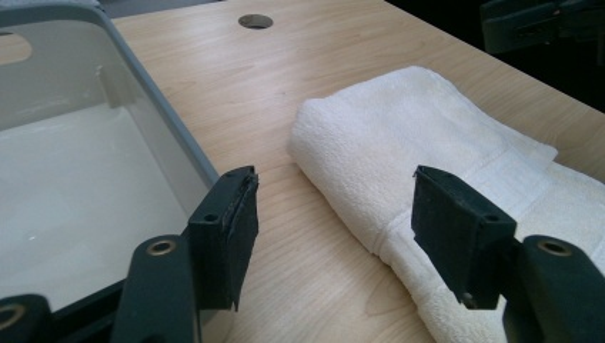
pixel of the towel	column 383, row 142
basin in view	Yes
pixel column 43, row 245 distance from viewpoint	19.5 cm
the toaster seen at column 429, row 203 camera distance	Toaster not found
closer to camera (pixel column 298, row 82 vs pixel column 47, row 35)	Pixel column 47, row 35
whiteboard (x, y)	Whiteboard not found
